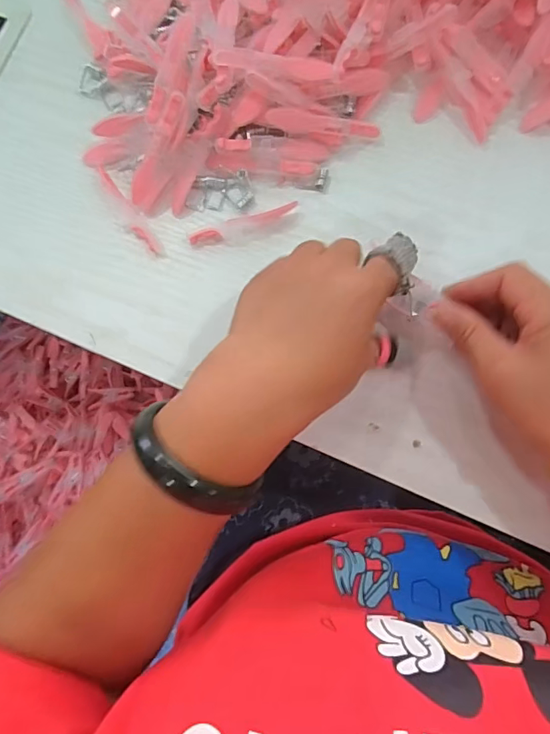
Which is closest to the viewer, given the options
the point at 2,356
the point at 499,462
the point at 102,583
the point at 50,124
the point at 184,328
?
the point at 102,583

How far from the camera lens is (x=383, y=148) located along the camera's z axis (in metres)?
0.336

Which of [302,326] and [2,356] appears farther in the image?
[2,356]

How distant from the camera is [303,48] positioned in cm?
32.3

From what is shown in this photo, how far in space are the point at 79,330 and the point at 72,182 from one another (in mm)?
116

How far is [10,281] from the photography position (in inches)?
13.53

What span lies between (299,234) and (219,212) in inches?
2.38

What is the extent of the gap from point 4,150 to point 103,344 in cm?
18.0

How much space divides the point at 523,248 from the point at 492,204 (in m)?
0.036

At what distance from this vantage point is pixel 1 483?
77.4 cm

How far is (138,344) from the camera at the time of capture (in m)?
0.333

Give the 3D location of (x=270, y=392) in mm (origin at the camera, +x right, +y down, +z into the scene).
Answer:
(-2, 12, 226)

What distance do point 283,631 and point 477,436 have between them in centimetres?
16.3

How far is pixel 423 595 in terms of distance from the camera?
12.40 inches

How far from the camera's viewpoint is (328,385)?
241 mm

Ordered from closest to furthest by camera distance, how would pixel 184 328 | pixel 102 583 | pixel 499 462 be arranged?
1. pixel 102 583
2. pixel 499 462
3. pixel 184 328

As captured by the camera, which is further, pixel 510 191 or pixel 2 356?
pixel 2 356

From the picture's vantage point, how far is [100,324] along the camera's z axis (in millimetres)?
338

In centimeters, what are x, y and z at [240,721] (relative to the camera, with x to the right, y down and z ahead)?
(-1.4, 13.7, 18.6)

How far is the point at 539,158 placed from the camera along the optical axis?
323 mm

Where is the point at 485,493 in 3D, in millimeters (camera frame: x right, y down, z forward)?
(130, 78, 296)

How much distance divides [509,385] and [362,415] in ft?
0.298
